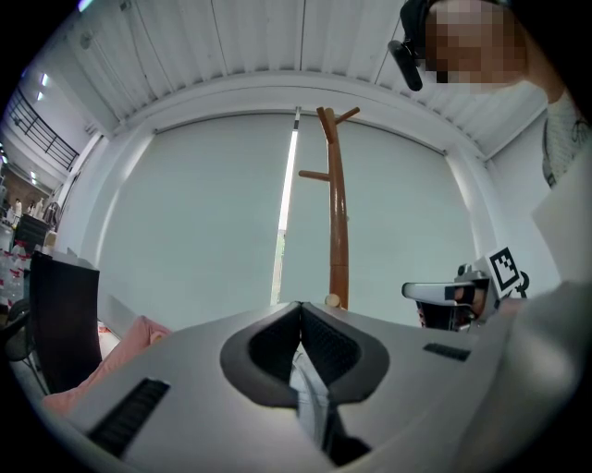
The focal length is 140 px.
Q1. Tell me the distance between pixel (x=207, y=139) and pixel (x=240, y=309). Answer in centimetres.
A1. 130.3

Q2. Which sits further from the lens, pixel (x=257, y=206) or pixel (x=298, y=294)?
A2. pixel (x=257, y=206)

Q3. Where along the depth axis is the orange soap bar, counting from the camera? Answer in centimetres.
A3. Orange soap bar not visible.

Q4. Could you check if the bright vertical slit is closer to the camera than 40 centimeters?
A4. Nope.

